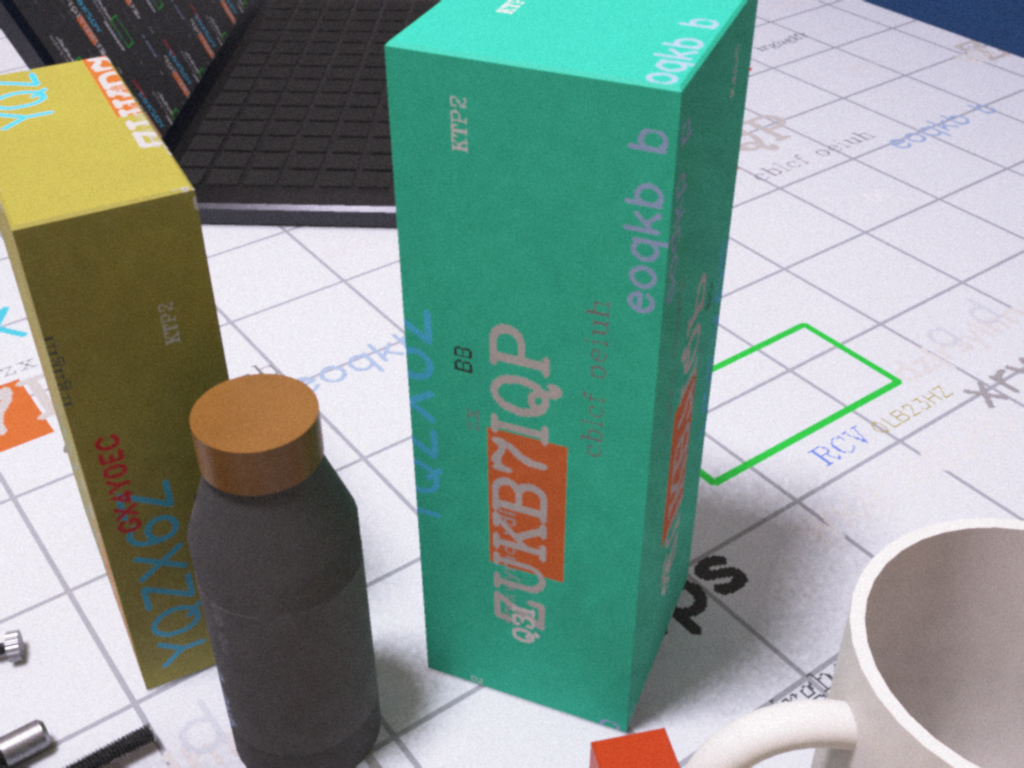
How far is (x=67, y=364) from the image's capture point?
28.9 centimetres

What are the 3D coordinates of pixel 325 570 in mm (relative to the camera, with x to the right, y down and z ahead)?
(-45, 45, 290)

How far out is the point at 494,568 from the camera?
32.8 cm

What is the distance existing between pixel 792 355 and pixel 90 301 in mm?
306

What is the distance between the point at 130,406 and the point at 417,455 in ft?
0.24

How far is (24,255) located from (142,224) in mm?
27

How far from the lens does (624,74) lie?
0.765 ft

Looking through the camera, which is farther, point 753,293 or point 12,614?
point 753,293

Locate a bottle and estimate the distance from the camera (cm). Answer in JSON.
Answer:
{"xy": [282, 578], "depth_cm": 28.5}

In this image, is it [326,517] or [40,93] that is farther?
[40,93]

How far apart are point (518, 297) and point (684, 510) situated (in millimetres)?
114

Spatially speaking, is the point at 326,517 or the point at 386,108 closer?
the point at 326,517

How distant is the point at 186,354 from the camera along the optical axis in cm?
30.3

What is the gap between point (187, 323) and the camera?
298 mm

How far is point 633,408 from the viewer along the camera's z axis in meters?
0.28

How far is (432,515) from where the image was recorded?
32.6 centimetres

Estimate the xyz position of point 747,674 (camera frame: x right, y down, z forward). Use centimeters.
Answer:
(7.2, 8.9, 36.5)

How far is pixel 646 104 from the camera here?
232 millimetres
